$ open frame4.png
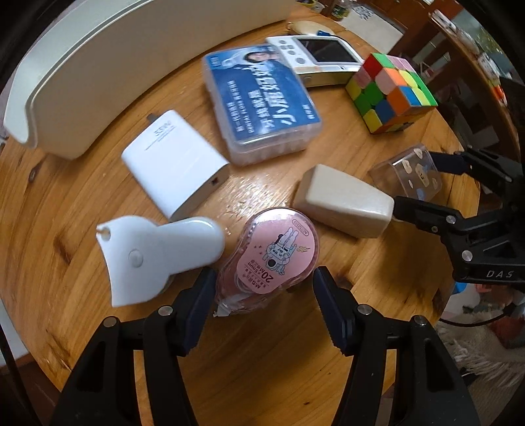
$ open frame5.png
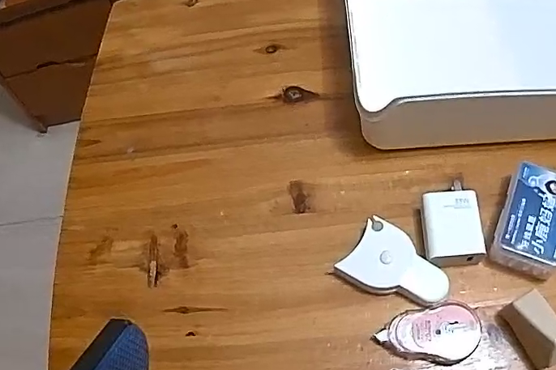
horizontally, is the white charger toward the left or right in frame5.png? right
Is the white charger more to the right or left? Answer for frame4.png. left
